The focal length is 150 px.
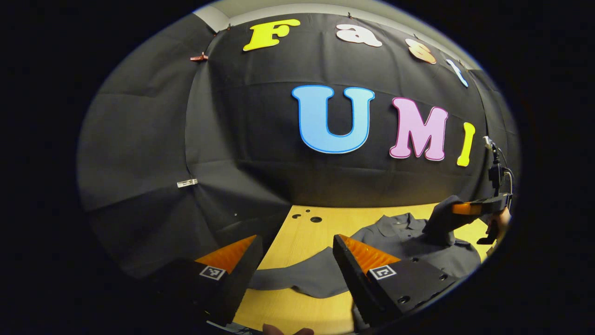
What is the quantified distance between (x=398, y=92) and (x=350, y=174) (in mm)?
484

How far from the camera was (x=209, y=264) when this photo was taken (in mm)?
71

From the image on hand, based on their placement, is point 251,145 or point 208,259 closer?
point 208,259

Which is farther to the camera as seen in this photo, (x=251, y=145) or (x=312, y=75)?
(x=251, y=145)

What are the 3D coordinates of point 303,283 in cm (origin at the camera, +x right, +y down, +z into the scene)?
(1.6, 33.3, 28.5)

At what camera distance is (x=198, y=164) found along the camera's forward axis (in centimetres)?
53.4

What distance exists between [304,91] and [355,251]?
0.59m

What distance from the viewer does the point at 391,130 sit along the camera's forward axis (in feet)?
1.68

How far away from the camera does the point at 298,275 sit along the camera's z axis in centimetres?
31.6

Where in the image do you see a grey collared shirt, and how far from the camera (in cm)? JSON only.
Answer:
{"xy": [399, 233], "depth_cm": 45.7}

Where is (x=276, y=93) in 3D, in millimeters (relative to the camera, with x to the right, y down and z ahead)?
(-82, -356, 519)

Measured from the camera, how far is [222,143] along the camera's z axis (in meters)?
0.60

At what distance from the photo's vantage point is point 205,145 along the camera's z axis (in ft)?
1.81

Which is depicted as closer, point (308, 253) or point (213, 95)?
point (308, 253)

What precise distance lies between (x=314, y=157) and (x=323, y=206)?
30.3cm

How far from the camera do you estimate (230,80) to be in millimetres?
507

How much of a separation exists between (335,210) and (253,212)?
1.349 feet

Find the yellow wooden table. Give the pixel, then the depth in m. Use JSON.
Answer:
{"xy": [302, 241], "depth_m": 0.489}

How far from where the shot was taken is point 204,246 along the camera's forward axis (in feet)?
1.65
